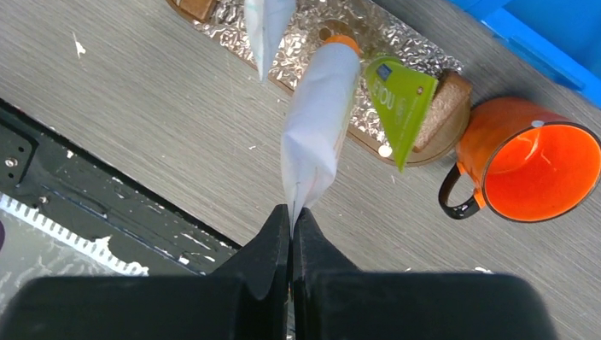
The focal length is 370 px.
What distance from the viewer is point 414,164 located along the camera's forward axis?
35.1 centimetres

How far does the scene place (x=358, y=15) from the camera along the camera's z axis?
0.770ft

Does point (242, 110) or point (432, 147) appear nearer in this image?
point (432, 147)

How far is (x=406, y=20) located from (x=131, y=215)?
0.364m

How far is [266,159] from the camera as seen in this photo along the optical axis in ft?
1.279

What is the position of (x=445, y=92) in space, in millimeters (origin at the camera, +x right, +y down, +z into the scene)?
(95, -51, 241)

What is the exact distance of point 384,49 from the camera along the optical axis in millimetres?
244

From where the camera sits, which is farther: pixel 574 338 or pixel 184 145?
pixel 574 338

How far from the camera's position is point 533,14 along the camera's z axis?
311 millimetres

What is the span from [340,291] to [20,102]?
1.519 feet

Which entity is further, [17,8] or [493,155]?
[17,8]

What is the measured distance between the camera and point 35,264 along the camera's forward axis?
18.73 inches

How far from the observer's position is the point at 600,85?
0.281 m

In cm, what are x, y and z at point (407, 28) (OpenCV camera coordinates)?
(6.9, -9.1, 23.6)

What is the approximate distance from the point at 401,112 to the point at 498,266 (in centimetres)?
33.6

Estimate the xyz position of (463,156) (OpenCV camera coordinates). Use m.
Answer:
(0.149, -0.012, 0.338)

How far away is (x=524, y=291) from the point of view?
0.034 meters

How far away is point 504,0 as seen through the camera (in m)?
0.239

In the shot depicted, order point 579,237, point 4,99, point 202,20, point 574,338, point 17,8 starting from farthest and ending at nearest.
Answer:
point 574,338 > point 579,237 > point 4,99 > point 17,8 > point 202,20

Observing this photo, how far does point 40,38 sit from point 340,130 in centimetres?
34.2

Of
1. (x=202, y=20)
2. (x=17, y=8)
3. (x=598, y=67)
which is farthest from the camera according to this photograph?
(x=17, y=8)

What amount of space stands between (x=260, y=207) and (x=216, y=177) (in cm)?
6.0

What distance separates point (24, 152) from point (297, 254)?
16.77 inches
